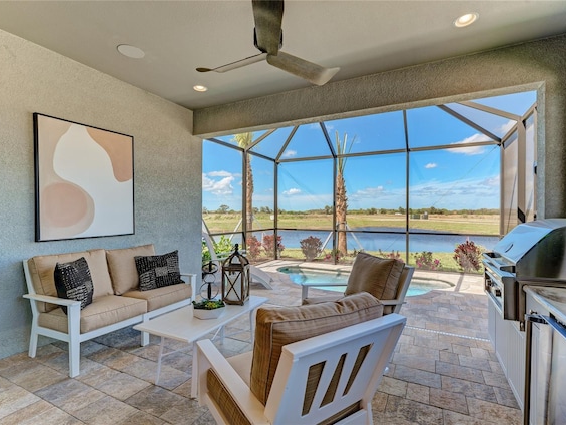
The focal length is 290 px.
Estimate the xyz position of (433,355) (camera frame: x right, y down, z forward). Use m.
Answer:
(1.45, 1.37, 2.72)

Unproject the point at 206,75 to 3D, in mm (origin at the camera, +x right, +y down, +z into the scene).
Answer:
(-882, -1592, 3362)

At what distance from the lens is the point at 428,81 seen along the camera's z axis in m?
2.97

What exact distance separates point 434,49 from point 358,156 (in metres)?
4.13

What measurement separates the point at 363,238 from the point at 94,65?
19.3 feet

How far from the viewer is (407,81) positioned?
121 inches

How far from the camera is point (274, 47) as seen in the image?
2.02 meters

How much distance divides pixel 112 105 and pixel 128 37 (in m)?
1.16

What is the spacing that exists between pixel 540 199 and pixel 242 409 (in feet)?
9.81

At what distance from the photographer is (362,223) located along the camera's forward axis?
6.97 meters

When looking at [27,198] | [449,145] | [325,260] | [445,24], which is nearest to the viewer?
[445,24]

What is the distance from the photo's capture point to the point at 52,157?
9.81 feet

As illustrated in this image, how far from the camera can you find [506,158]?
5.29 metres

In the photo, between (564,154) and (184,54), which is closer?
(564,154)

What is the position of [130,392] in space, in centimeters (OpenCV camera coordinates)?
(-113, 134, 216)

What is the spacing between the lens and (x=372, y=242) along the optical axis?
6.74 metres

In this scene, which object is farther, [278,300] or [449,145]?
[449,145]

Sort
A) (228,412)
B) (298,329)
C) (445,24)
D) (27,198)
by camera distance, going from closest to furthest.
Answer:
(298,329) → (228,412) → (445,24) → (27,198)

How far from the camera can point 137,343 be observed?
301cm

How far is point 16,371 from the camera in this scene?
97.3 inches

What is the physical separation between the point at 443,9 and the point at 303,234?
577 cm

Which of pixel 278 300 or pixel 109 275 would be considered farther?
pixel 278 300

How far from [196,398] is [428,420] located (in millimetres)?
1581
